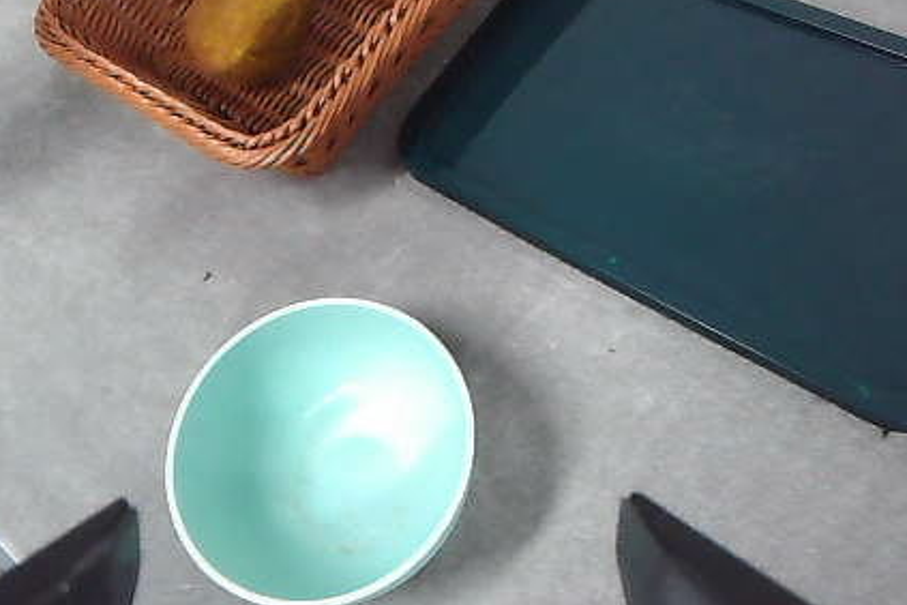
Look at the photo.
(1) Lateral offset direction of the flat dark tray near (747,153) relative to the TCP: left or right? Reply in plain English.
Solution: The lateral correction needed for the flat dark tray near (747,153) is to the right.
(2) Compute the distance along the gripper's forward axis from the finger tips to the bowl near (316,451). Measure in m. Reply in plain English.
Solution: The along-axis distance from the fingertips to the bowl near (316,451) works out to 0.253 meters.
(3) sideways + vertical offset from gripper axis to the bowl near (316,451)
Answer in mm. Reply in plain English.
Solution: To center the bowl near (316,451) on the tool axis, the gripper moves 25 millimeters left and 137 millimeters down.
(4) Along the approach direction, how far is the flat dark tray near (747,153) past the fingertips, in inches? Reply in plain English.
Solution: Ignoring sideways offset, the flat dark tray near (747,153) is ahead of the fingertips along the tool axis by 12.2 inches.
